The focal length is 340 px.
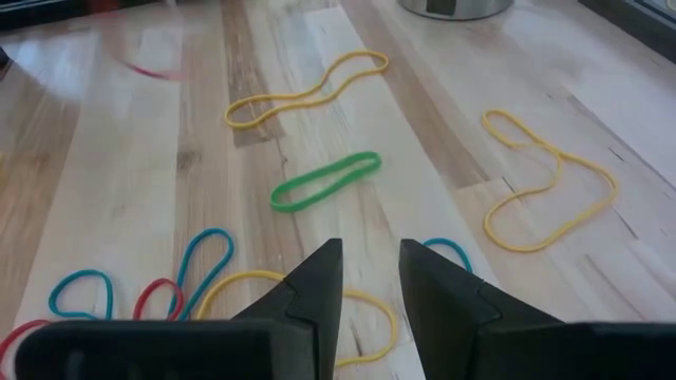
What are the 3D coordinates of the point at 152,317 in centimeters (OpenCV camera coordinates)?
(-10.2, 6.8, 18.5)

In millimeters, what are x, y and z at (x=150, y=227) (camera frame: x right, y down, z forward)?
(-122, 23, 221)

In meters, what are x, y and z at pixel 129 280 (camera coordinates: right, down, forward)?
(-0.123, 0.051, 0.199)

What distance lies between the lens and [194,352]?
0.036 metres

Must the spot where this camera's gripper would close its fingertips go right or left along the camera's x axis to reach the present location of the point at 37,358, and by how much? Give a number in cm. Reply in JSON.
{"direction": "left", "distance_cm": 4.3}

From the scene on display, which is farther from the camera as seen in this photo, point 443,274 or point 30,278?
point 30,278

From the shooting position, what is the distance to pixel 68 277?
203 millimetres

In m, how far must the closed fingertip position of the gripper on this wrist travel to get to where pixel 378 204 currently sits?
0.110

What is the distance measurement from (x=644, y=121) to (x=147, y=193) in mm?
355

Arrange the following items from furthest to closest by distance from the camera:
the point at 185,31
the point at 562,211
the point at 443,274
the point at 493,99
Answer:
the point at 185,31 > the point at 493,99 > the point at 562,211 > the point at 443,274

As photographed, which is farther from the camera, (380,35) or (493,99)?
(380,35)

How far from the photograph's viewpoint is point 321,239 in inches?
8.13

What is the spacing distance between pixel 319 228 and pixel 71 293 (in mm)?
149

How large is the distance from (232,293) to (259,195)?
0.067 meters

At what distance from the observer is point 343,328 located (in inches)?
6.87

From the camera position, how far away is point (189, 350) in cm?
3.6

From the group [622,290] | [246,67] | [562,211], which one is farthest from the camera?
[246,67]

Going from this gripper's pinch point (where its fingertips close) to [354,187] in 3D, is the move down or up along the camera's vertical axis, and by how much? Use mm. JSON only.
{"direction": "up", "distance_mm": 22}

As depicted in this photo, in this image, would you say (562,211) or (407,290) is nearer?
(407,290)

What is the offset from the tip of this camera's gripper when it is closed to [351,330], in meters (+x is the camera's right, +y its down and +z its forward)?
(-0.005, 0.052, 0.064)

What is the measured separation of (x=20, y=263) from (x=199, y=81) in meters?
0.190

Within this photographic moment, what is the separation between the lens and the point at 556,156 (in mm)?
230

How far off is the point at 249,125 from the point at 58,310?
169 millimetres

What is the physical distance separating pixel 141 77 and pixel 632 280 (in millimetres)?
403

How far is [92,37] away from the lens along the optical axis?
0.378 m

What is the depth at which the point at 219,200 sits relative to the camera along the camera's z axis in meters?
0.229

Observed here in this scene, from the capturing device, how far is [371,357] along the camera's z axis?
0.543 ft
